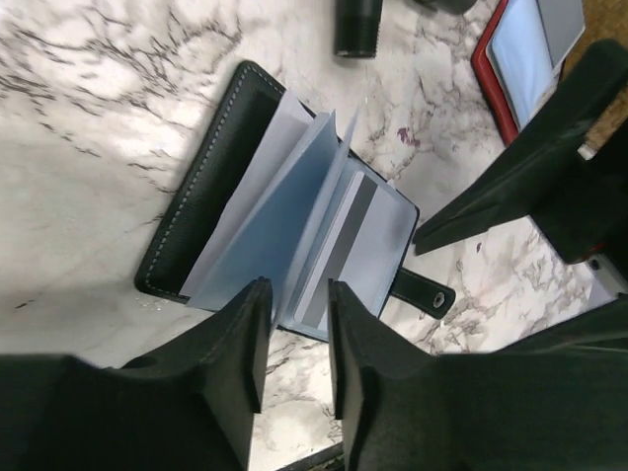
Q: What's the depth to the point at x=339, y=63? No need to be exact. Write numbers in words.
A: Twenty centimetres.
Q: Give me the range from the camera to the point at x=160, y=51. No need to be exact. Write numbers in words.
A: Fourteen centimetres.
Q: Depth reading at the point at x=268, y=261? No need to be exact. Write numbers in words.
A: Eighteen centimetres.
Q: What depth would a depth sensor at the camera report for the point at x=217, y=299? No need to be exact. Write numbers in words.
A: Seventeen centimetres.
Q: Range to the point at x=52, y=14? No need to be exact. Write numbers in words.
A: Twelve centimetres.
Q: Work out how far the point at x=167, y=184 is from the camera's viewpoint. No need to be exact. Write numbers in words.
A: Fifteen centimetres.
Q: Let me know the depth of the point at x=286, y=62. No need to be exact. Write numbers in words.
A: Eighteen centimetres.
